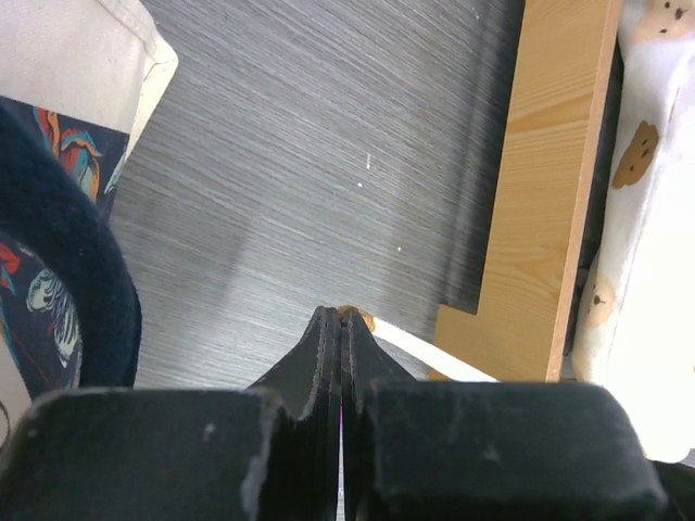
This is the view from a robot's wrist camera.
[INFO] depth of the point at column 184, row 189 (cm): 25.5
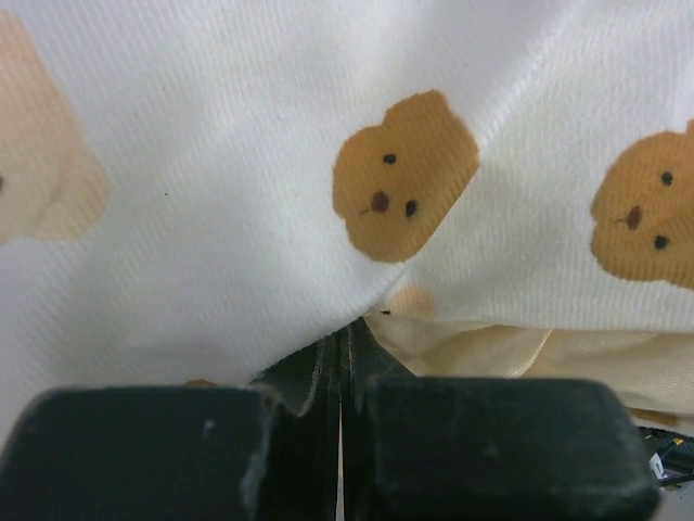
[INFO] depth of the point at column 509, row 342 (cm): 15.3
